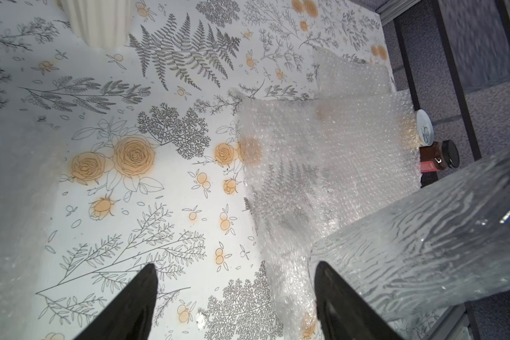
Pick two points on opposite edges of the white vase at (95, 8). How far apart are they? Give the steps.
Real size ≈ 5.9 cm
Endpoints: (64, 8), (131, 8)
Apparent size = 131 - 64 = 67 px
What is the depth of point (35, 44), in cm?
19.7
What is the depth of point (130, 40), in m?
0.240
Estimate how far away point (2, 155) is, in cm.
17.4
